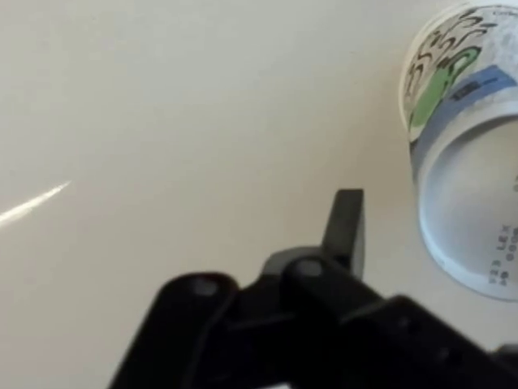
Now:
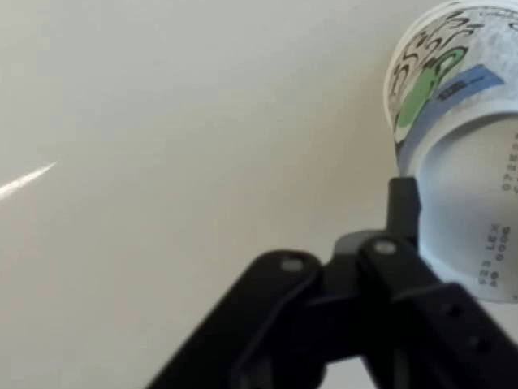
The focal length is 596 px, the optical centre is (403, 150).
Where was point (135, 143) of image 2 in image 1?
[138, 190]
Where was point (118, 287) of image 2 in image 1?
[126, 330]
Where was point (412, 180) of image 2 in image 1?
moved
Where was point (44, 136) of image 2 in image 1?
[48, 186]
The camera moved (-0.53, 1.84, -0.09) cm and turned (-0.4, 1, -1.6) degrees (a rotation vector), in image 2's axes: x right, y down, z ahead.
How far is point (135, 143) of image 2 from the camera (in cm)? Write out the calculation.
Same point in image 1: (138, 190)
Lens distortion: small
Without the rotation = (138, 190) rotated by (0.4, -1, 1.6) degrees = (125, 179)
Shift in y = 179 - 143 = 36 px
Pixels from centre = 179 - 150 = 29 px
Depth = (focal length · move down - pixels from centre · move ahead) / shift = (596 · 1.84 - 29 · (-0.09)) / 36 = (1096.64 - (-2.61)) / 36 = 1099.25 / 36 = 30.5 cm
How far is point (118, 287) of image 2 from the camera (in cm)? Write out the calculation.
Same point in image 1: (126, 330)
Lens distortion: small
Without the rotation = (126, 330) rotated by (0.4, -1, 1.6) degrees = (109, 319)
Shift in y = 319 - 287 = 32 px
Pixels from centre = 319 - 150 = 169 px
Depth = (focal length · move down - pixels from centre · move ahead) / shift = (596 · 1.84 - 169 · (-0.09)) / 32 = (1096.64 - (-15.21)) / 32 = 1111.85 / 32 = 34.7 cm
